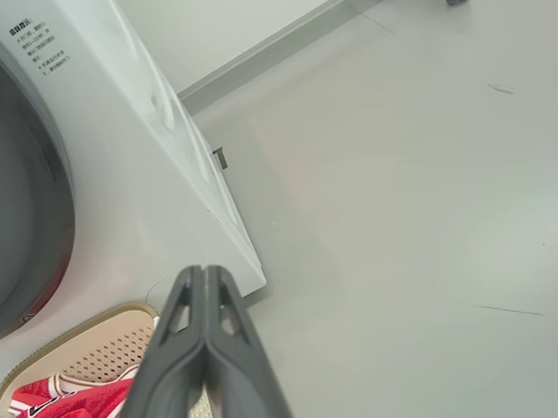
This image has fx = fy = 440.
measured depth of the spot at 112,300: 0.538 metres
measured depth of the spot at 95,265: 0.497 metres
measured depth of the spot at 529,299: 0.516 metres
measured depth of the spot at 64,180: 0.388 metres
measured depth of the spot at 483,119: 0.745 metres
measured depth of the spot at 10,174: 0.374 metres
